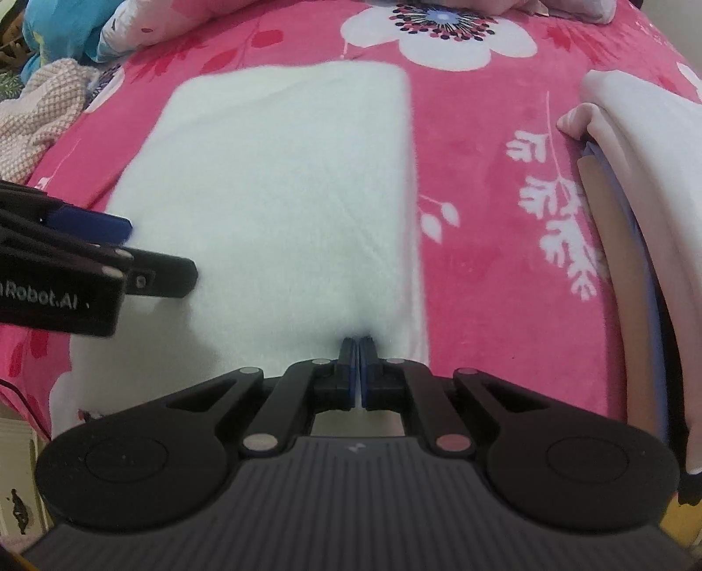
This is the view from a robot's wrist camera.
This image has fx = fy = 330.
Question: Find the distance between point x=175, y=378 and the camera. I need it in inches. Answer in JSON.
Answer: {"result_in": 5.4}

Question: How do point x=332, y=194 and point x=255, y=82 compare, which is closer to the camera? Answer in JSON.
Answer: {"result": "point x=332, y=194"}

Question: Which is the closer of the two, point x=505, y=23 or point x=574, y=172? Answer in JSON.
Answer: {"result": "point x=574, y=172"}

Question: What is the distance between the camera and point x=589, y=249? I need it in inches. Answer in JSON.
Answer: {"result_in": 7.3}

